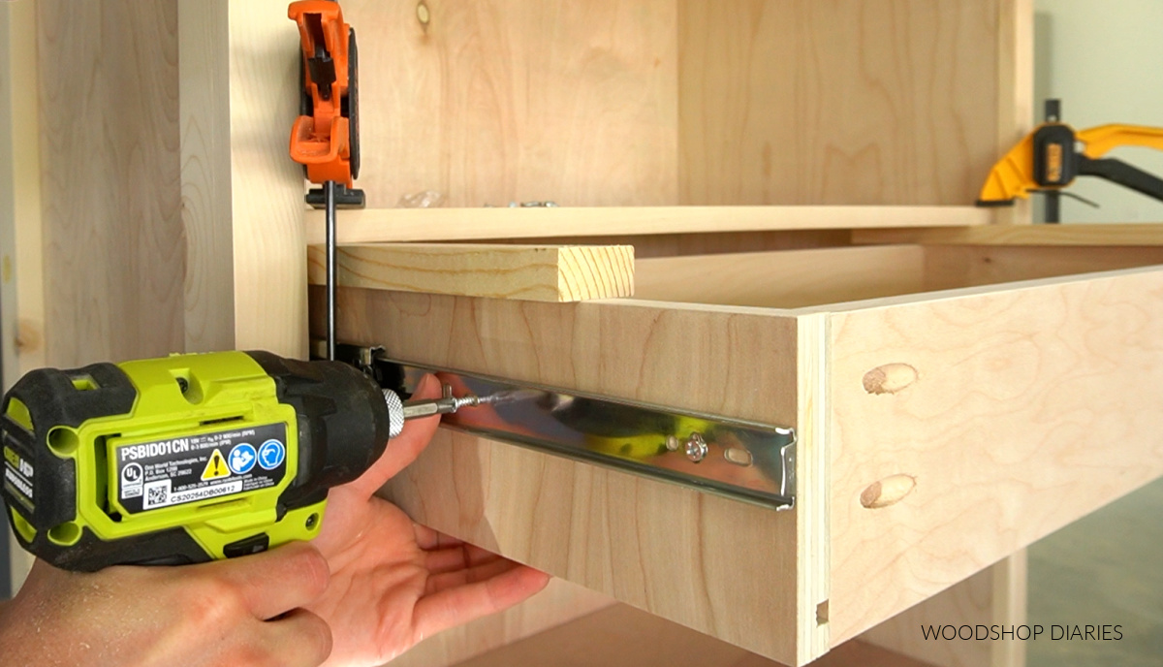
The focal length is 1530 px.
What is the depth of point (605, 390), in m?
0.698
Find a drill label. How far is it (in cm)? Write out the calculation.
Pixel: (197, 467)
Endpoints: (118, 482), (284, 446)
Span in pixels = √((284 - 118)² + (482 - 446)²) = 170 px
Physical span ≈ 7.5 cm
Distance from the camera = focal length × physical span / span in pixels = 1530 × 7.5 / 170 = 67.5 cm
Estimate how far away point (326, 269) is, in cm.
80.2
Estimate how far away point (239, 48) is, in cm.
76.7
